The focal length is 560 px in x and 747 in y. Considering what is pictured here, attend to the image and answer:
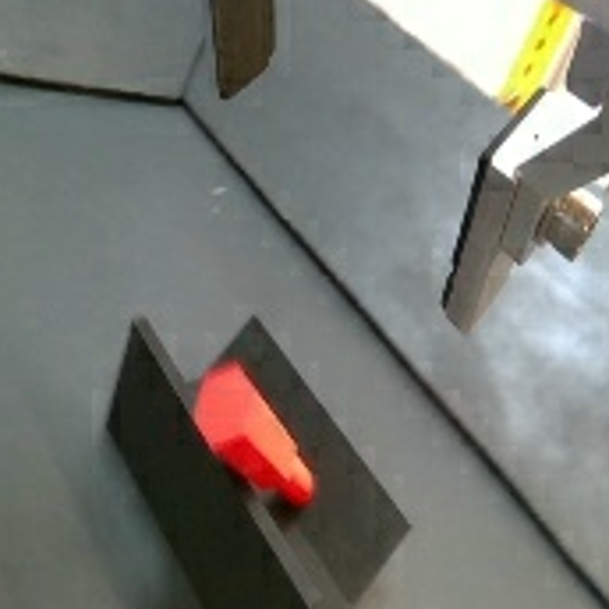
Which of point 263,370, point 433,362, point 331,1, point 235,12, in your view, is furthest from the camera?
point 331,1

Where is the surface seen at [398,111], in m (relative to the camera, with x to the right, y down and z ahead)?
(0.087, -0.134, 0.509)

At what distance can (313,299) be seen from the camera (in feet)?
1.431

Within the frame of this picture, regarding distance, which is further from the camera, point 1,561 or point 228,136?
point 228,136

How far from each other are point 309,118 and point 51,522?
0.375 metres

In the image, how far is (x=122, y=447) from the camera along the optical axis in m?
0.258

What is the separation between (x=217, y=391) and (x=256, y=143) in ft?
1.189

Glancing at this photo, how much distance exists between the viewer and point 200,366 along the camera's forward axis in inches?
12.79

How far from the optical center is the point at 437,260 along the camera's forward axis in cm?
45.0

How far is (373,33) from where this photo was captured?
54.8 cm

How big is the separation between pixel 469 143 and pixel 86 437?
368mm

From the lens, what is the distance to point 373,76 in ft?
1.733

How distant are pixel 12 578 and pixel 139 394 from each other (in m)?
0.070

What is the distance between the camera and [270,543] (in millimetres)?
201

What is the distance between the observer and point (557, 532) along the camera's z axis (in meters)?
0.366

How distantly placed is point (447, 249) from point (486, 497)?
6.04 inches

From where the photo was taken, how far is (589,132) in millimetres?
88

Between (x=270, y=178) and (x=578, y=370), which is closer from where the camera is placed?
(x=578, y=370)

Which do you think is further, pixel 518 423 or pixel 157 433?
pixel 518 423

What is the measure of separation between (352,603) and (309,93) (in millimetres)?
379

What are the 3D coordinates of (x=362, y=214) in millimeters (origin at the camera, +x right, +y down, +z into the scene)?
(51, -59, 478)

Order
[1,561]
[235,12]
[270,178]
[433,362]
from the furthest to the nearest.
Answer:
1. [270,178]
2. [433,362]
3. [1,561]
4. [235,12]

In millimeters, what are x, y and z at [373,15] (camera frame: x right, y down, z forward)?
(70, -221, 556)
